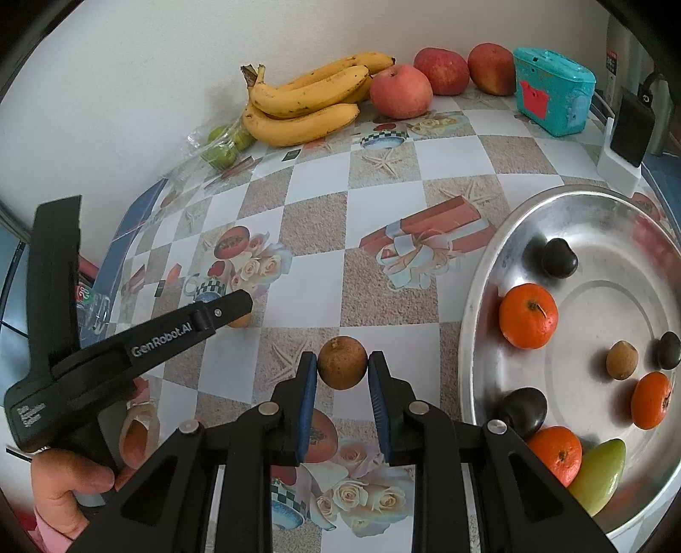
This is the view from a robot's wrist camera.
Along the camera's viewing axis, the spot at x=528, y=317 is 110 mm out.
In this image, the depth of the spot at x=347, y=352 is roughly 120 mm.
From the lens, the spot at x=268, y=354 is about 191 mm away.
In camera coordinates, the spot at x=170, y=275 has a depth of 292 mm.
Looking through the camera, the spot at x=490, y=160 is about 184 mm away.
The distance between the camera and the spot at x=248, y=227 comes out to 260 mm.
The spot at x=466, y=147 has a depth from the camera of 199 mm.
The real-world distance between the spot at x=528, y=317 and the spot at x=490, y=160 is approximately 156 mm.
